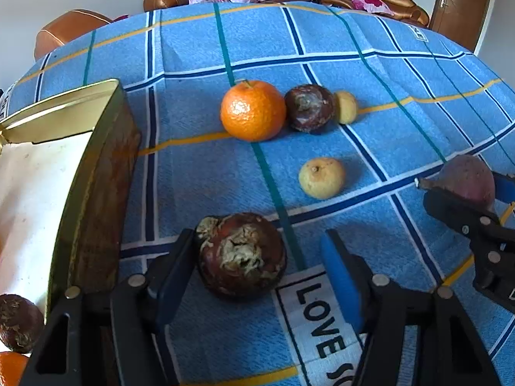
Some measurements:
- The wrinkled dark-brown fruit width? Report lengths in mm. A rough figure will do.
- I'd say 40 mm.
- Identify whichever of the wrinkled dark-brown fruit and the gold rectangular tin lies farther from the camera.
- the gold rectangular tin
- How much distance lies between the wrinkled dark-brown fruit seen at [241, 253] and the gold rectangular tin seen at [73, 157], point to point? Report lengths in mm. A rough figure will do.
- Roughly 167 mm in a straight line.
